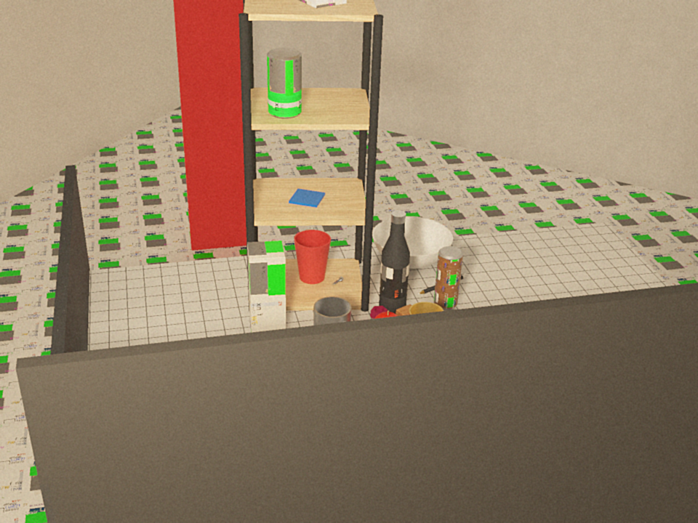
Query: what is distance of the can at pixel (x=284, y=83) to the camera
A) 1.68 m
B) 2.77 m
Result: A
Query: How far is the point at (x=429, y=256) away from the cup at pixel (x=312, y=255)?
A) 0.27 m
B) 0.55 m
Result: A
Query: What is the distance between the camera and the box at pixel (x=267, y=285)?
A) 0.89 m
B) 0.45 m
C) 1.76 m
Result: C
Query: Measure how far the tile at pixel (x=307, y=197) and the point at (x=262, y=1) are from each other.
A) 0.75 m
B) 0.42 m
Result: B
Query: What's the z-distance of the tile at pixel (x=307, y=197) from the camera?
A) 1.89 m
B) 2.80 m
Result: A
